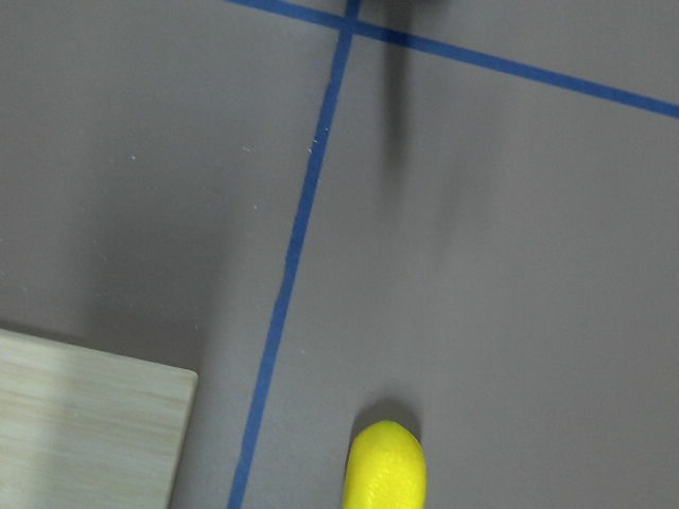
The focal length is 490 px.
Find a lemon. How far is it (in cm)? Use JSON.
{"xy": [385, 467], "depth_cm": 32.3}
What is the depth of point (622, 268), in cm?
37.6
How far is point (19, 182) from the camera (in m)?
0.341
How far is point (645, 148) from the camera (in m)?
0.377
